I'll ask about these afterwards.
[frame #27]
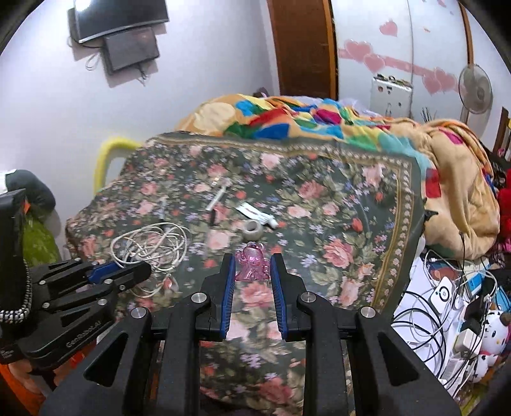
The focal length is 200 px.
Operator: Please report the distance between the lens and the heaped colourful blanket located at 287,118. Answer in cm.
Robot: In this image, the depth of the heaped colourful blanket located at 287,118 is roughly 58.4 centimetres.
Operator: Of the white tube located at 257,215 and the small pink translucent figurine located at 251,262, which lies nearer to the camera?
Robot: For the white tube located at 257,215 versus the small pink translucent figurine located at 251,262, closer to the camera is the small pink translucent figurine.
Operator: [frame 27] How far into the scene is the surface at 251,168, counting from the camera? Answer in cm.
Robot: The distance between the lens and the surface at 251,168 is 50.6 centimetres.
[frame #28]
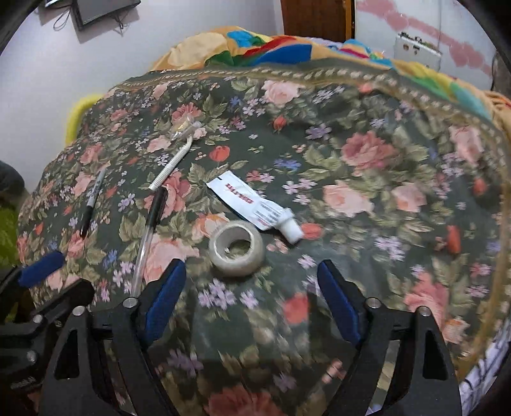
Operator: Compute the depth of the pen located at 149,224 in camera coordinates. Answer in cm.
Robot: From where the picture was taken, the pen located at 149,224 is about 17.3 centimetres away.
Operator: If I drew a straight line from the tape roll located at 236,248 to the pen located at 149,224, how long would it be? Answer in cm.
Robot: As the crow flies, the tape roll located at 236,248 to the pen located at 149,224 is 9.0 centimetres.
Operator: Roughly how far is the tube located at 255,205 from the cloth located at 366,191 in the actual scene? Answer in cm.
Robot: The direct distance between the tube located at 255,205 and the cloth located at 366,191 works out to 10.5 centimetres.
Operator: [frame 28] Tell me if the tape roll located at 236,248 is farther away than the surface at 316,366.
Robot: yep
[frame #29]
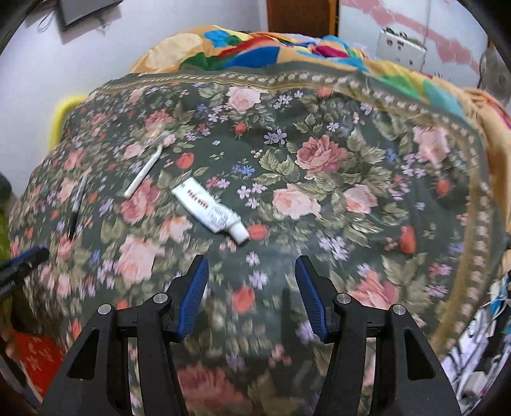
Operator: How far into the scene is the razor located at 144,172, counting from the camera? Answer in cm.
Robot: The razor located at 144,172 is at a depth of 22.6 centimetres.
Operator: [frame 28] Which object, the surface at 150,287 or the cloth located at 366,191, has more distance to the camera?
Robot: Comparing the cloth located at 366,191 and the surface at 150,287, the more distant object is the cloth located at 366,191.
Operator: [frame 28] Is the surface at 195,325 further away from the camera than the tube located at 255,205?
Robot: nope
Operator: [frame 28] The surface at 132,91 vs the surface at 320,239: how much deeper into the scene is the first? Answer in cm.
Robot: The distance from the camera to the surface at 132,91 minus the distance to the surface at 320,239 comes out to 25.1 centimetres.
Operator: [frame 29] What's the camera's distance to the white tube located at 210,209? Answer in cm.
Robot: The white tube located at 210,209 lies at roughly 18.6 centimetres from the camera.
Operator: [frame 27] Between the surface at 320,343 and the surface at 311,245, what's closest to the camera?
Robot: Of the surface at 311,245 and the surface at 320,343, the one nearer the lens is the surface at 320,343.
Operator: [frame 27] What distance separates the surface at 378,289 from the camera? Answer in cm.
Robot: The image puts the surface at 378,289 at a depth of 24.8 centimetres.
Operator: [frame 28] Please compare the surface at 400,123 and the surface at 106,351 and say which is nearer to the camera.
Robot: Of the surface at 400,123 and the surface at 106,351, the shallower in depth is the surface at 106,351.
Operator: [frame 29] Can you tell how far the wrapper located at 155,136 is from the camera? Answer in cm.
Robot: From where the picture was taken, the wrapper located at 155,136 is about 26.6 centimetres away.
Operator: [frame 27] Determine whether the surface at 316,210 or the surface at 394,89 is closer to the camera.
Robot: Weighing the surface at 316,210 against the surface at 394,89 for camera distance, the nearer is the surface at 316,210.
